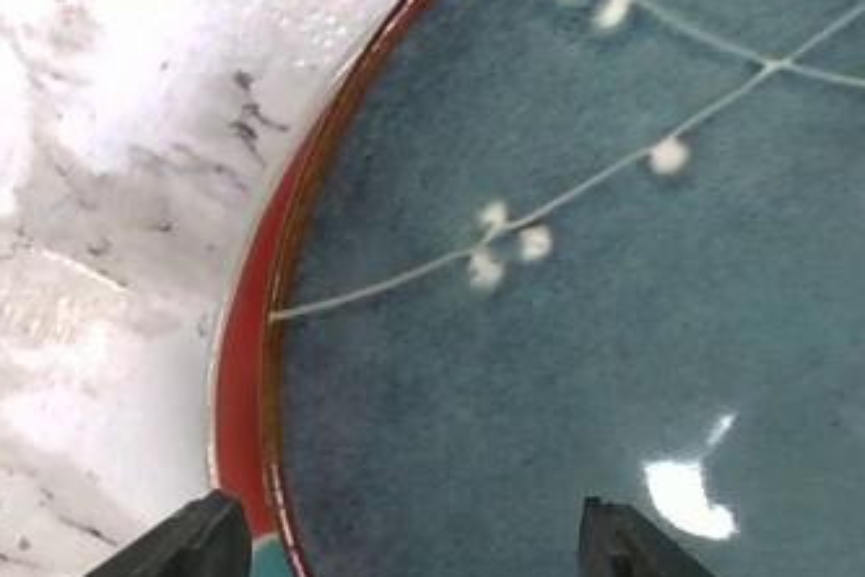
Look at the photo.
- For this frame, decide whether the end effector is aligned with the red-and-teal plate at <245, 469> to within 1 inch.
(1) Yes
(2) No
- (2) No
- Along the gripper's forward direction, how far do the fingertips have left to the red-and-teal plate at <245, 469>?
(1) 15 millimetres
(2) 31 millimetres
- (2) 31 millimetres
